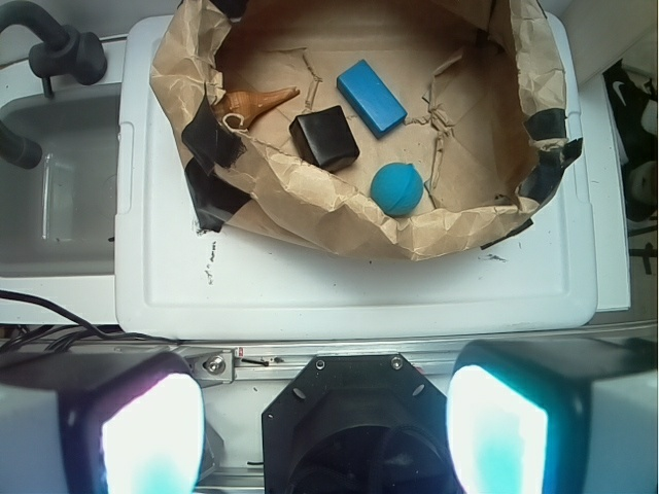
Give me the depth of the point at x=172, y=161. Measure in metres. -> ~0.310 meters
The point at x=552, y=118 is how far from the camera in metres? -> ~0.190 meters
How much distance separates the camera from the point at x=362, y=130 in metres? -> ~0.299 meters
Find the distance between the point at x=495, y=278 and the camera. Measure in metres. -> ~0.293 meters
Estimate the real-world distance between the point at x=495, y=278 and the point at x=240, y=34. Measure in metres. -> ~0.316 meters
The point at x=32, y=92 and the point at x=240, y=34: which is further from the camera? -> the point at x=32, y=92
